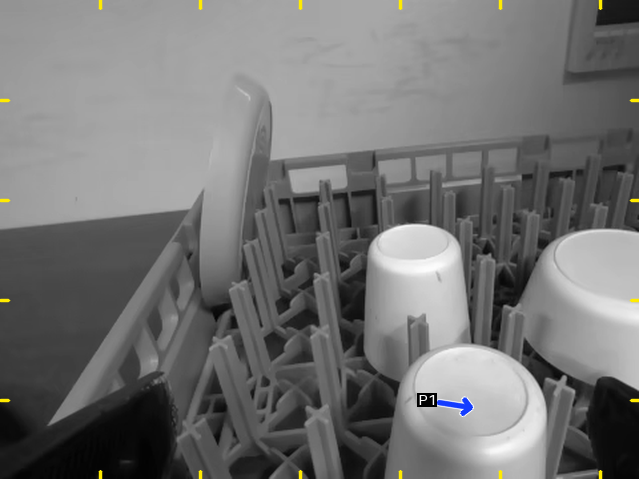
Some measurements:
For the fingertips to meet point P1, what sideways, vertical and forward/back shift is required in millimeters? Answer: 34 right; 56 down; 51 forward
